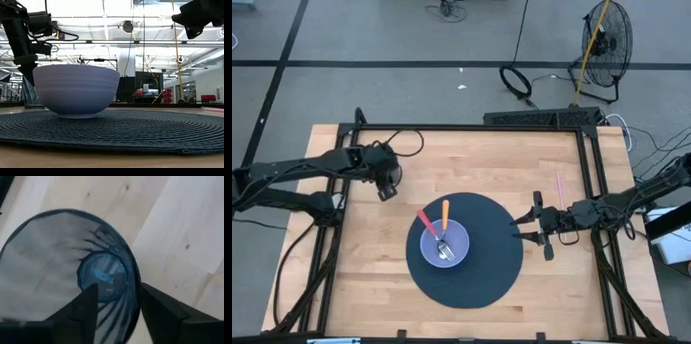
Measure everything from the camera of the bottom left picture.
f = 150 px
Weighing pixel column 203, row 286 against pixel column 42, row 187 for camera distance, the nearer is pixel column 203, row 286.
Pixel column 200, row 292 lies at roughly 17.0 cm from the camera.
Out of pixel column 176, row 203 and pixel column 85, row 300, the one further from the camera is pixel column 176, row 203.
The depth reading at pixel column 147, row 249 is 18.3 cm.
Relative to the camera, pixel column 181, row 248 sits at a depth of 17.6 cm.
